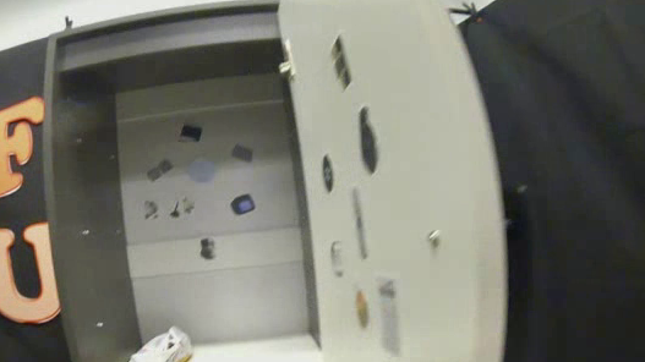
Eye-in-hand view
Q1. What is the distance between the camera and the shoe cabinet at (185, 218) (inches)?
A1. That's 29.1 inches.

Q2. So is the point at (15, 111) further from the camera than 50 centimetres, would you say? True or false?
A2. true

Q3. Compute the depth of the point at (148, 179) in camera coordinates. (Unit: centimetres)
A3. Approximately 74.2 centimetres.

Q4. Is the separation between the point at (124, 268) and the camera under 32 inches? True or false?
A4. true

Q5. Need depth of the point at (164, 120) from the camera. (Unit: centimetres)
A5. That's 77.0 centimetres.

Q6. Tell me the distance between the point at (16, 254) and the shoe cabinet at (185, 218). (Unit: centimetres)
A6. Roughly 53.2 centimetres in a straight line.

